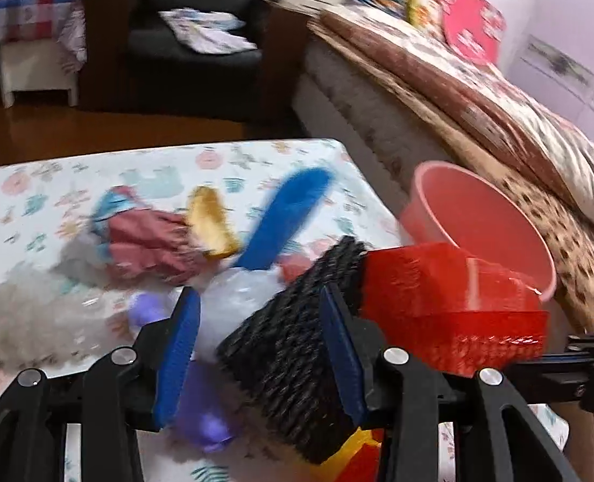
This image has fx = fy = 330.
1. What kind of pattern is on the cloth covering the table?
It has small, colourful floral-looking prints scattered on a white background.
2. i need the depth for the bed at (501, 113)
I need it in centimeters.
58.7 centimetres
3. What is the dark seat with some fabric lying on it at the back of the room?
A black chair
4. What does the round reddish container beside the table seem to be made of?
Plastic
